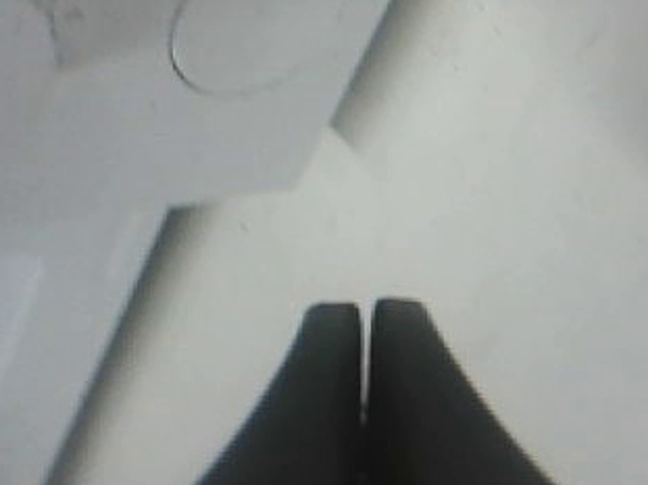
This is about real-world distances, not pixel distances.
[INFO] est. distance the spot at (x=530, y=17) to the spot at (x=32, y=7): 9.5 centimetres
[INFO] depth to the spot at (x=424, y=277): 21.5 centimetres
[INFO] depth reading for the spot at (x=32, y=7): 12.7 centimetres
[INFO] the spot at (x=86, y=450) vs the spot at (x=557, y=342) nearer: The spot at (x=557, y=342)
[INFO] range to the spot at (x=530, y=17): 18.6 centimetres
